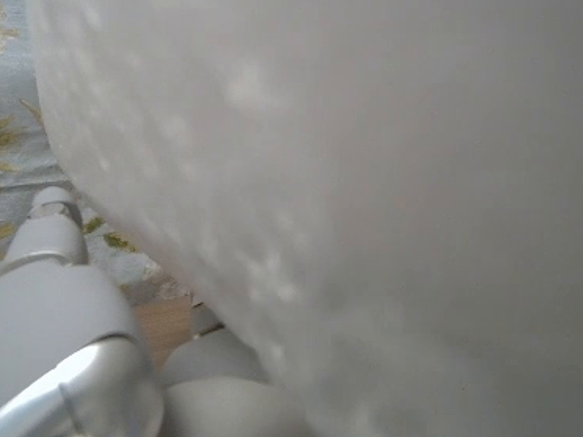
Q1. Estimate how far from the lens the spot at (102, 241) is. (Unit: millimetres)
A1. 407 millimetres.

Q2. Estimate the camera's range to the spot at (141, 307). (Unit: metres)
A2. It's roughly 0.435 metres from the lens.

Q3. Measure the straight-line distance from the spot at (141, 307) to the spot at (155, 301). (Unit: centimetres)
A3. They're about 2.2 centimetres apart.

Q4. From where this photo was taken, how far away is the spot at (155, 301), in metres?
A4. About 0.451 metres from the camera.

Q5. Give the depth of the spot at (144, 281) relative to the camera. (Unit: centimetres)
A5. Maybe 43.9 centimetres.

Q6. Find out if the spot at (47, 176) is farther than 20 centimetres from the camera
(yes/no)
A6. yes

